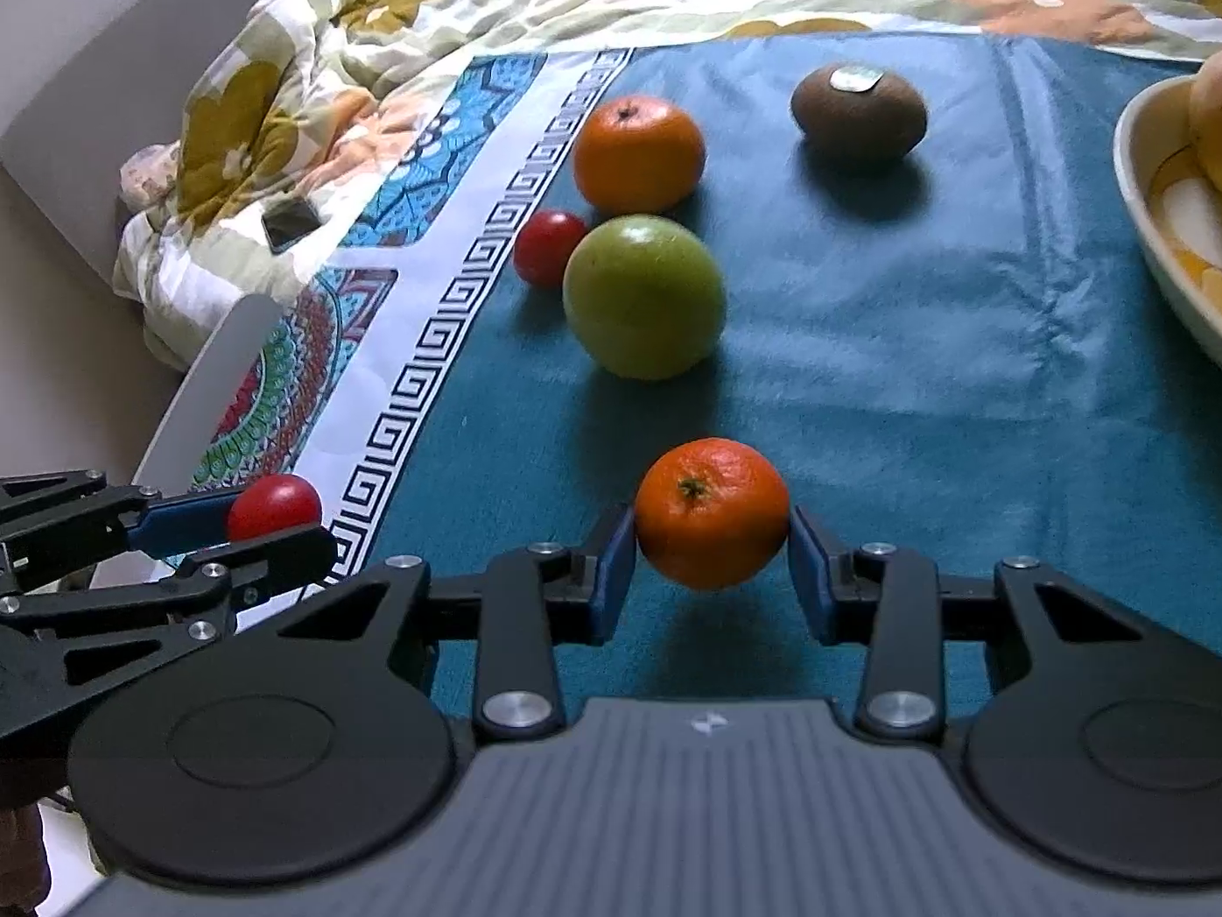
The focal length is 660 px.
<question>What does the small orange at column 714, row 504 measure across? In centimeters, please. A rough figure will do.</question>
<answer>Just about 3 cm.</answer>
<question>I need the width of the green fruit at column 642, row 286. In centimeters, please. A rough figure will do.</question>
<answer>Around 5 cm across.</answer>
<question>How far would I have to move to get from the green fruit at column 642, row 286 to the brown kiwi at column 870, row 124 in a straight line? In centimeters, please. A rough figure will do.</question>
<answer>I'd say 12 cm.</answer>
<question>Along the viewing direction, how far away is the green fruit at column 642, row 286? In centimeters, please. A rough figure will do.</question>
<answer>Close to 20 cm.</answer>
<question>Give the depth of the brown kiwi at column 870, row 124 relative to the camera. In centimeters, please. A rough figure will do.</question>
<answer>Roughly 25 cm.</answer>
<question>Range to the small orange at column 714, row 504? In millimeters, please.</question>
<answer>I'd say 131 mm.</answer>
